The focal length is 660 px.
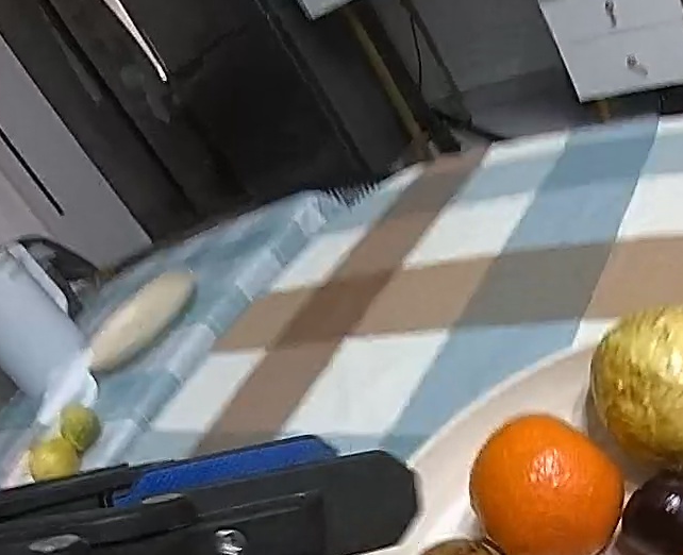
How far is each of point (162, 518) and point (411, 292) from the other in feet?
0.863

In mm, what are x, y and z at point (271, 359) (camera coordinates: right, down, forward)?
(-40, 47, 377)

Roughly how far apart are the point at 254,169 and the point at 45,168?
142.4cm

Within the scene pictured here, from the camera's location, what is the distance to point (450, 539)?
0.167 m

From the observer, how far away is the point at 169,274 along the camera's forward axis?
38.29 inches

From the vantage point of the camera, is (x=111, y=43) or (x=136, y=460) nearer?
(x=136, y=460)

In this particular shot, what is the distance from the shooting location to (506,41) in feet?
6.830

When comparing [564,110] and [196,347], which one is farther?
[564,110]

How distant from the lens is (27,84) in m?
2.758

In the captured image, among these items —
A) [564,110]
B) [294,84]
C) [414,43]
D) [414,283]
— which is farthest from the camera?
[414,43]

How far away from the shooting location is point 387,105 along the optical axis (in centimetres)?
216.4

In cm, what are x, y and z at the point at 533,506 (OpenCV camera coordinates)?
(4.6, 5.4, 14.5)

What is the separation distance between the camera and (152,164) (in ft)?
8.987

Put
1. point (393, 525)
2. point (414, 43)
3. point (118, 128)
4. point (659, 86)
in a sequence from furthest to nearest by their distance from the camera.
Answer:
1. point (118, 128)
2. point (414, 43)
3. point (659, 86)
4. point (393, 525)

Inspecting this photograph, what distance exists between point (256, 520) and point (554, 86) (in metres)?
2.145

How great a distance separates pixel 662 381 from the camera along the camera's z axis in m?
0.146

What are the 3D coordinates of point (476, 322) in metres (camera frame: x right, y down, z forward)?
(0.061, 0.020, 0.296)

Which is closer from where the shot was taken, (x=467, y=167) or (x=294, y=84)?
(x=467, y=167)

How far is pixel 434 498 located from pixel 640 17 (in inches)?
61.50

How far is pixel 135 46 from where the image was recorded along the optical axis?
7.661 ft

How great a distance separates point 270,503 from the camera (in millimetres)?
111

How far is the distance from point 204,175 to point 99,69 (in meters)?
0.664

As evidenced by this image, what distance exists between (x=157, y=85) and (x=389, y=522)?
8.351 ft
